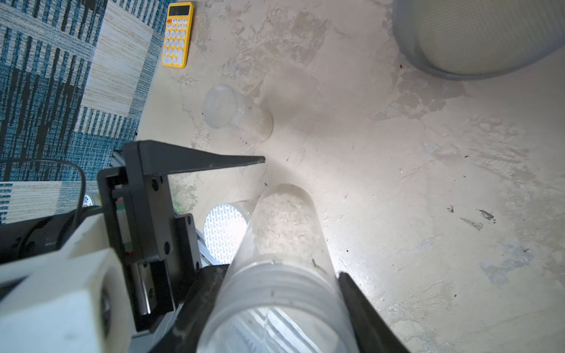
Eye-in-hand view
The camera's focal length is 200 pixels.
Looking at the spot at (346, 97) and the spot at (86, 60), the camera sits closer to the spot at (346, 97).
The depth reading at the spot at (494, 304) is 261mm.
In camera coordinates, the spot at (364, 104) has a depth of 327mm.
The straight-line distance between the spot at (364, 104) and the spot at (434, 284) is 273mm.
